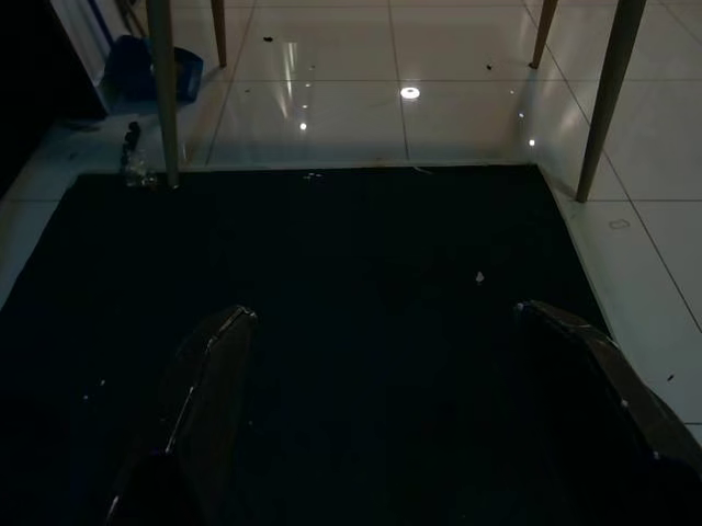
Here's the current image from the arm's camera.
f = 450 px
Query: Point x=527, y=176 is it farther from camera than point x=595, y=367?
a) No b) Yes
Result: b
Query: Camera-to-point x=654, y=276 range?
a) 0.590m b) 1.025m
Result: b
Query: Please determine how far apart point x=601, y=203 and point x=595, y=367 are.
a) 1.241m b) 2.641m c) 0.583m d) 5.621m
Result: a
Query: At what distance from the camera does point x=633, y=194 appear?
a) 5.347m b) 1.178m c) 3.230m d) 1.951m
Result: b
Query: Find the distance between point x=47, y=216 and the camera.
a) 2.242m b) 0.281m c) 1.122m d) 0.561m
Result: c
Query: How far away from the viewer does point x=601, y=203 sit?
a) 2.214m b) 4.233m c) 1.158m d) 8.094m
Result: c
